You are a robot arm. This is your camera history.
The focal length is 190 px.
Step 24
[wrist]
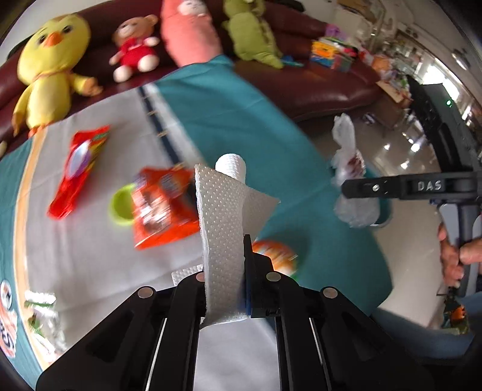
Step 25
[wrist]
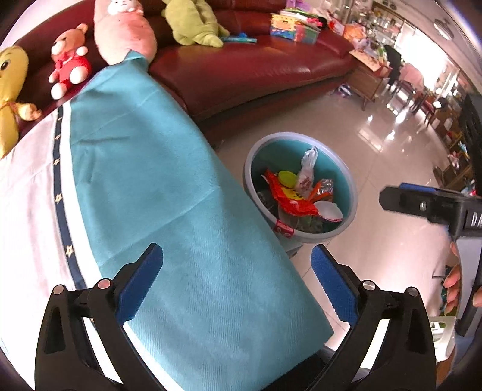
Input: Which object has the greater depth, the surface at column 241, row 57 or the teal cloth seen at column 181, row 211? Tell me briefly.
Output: Probably the surface at column 241, row 57.
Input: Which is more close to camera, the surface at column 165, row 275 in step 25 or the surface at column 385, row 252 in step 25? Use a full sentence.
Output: That would be the surface at column 165, row 275 in step 25.
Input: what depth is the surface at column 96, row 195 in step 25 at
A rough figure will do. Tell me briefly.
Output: 19 centimeters.
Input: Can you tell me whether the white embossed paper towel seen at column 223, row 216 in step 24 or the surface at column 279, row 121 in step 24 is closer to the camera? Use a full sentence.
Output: The white embossed paper towel seen at column 223, row 216 in step 24 is the nearer one.
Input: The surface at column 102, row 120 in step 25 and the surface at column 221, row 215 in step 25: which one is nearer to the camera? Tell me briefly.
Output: The surface at column 221, row 215 in step 25.
